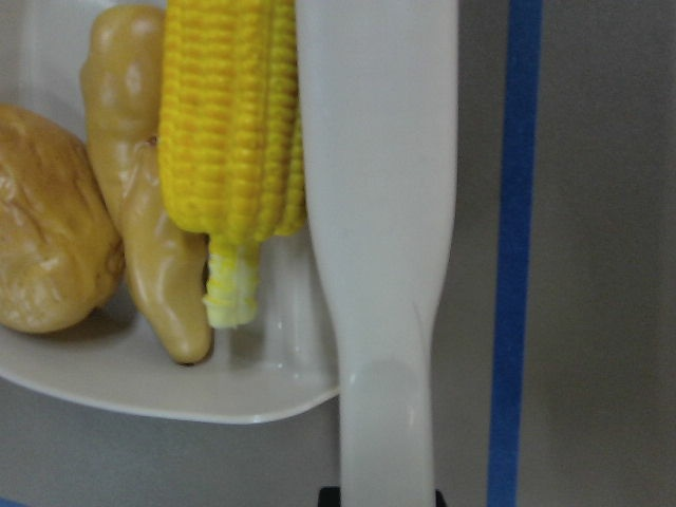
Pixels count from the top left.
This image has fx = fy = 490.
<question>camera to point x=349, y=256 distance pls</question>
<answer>about 12.3 cm</answer>
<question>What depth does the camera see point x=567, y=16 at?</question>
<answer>about 15.2 cm</answer>
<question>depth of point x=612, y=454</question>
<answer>about 16.2 cm</answer>
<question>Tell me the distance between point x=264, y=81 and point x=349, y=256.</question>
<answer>about 5.7 cm</answer>
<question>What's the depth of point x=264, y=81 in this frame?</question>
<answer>about 14.0 cm</answer>
